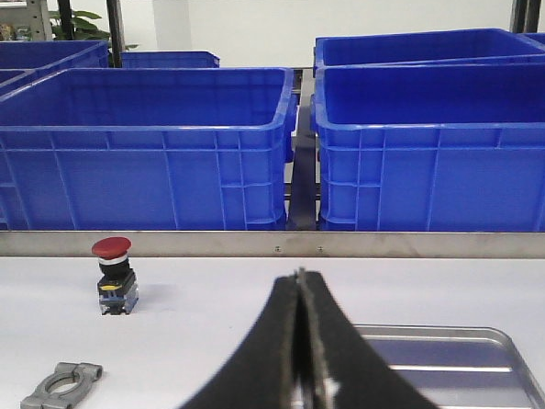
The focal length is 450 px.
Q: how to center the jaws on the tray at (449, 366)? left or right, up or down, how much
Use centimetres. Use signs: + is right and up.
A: [13.2, -21.4]
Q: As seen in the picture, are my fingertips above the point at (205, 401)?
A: yes
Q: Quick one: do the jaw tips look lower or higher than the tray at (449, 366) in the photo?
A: higher
